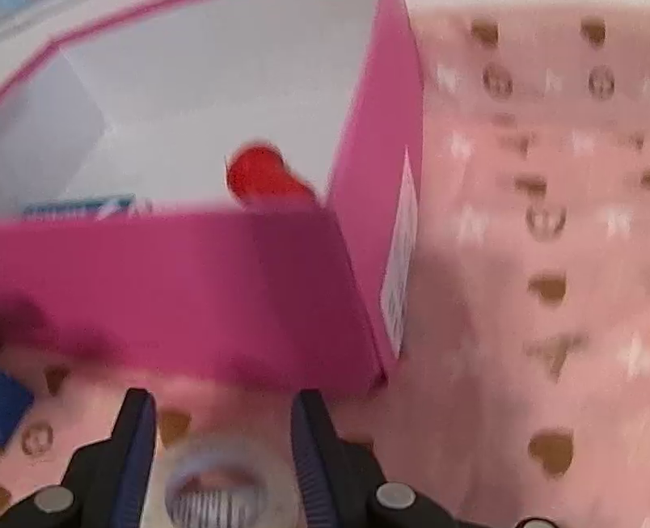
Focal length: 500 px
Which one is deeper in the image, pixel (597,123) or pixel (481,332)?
pixel (597,123)
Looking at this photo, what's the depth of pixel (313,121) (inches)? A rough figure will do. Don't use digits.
thirteen inches
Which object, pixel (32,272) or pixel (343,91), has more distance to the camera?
pixel (343,91)
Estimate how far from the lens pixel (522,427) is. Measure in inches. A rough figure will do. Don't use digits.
seven inches
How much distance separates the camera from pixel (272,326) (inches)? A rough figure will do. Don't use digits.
six inches
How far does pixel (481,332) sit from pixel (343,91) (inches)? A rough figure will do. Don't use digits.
nine inches
